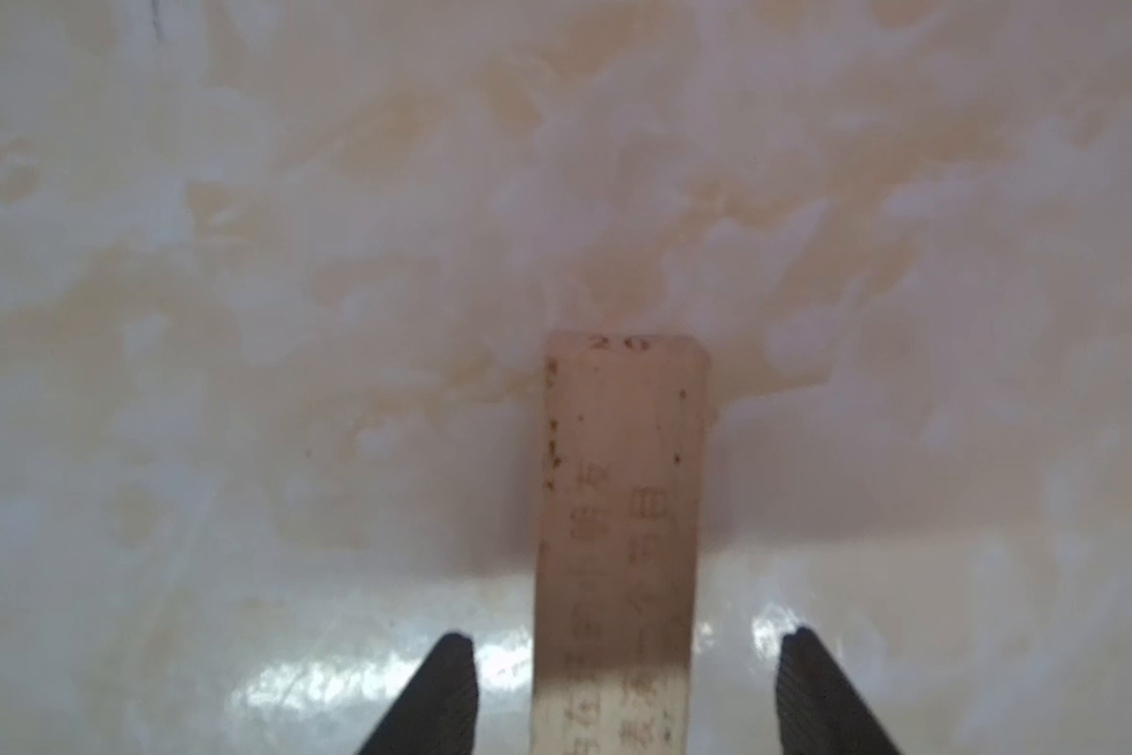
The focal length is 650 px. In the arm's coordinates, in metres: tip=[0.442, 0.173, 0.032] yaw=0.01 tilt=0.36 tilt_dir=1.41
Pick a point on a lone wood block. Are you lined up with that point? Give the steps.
Lone wood block: at (614, 481)
Spot straight below the gripper: (618, 650)
Gap right in the image ≈ -0.001 m
Gap up in the image ≈ 0.026 m
Image right, in the arm's axes = (cos(yaw), sin(yaw)) = (cos(0.01), sin(0.01)) = (1.000, 0.010)
Image up, in the arm's axes = (-sin(yaw), cos(yaw)) = (-0.010, 1.000)
Move = gap right * image right + gap up * image up = -0.001 * (1.000, 0.010) + 0.026 * (-0.010, 1.000) = (-0.001, 0.026) m
Goal = tip + move = (0.442, 0.173) + (-0.001, 0.026) = (0.441, 0.199) m
Length of the move = sqrt((-0.001)^2 + 0.026^2) = 0.026 m
Lined up (within 0.02 m)? 0.026 >= 0.02, so no
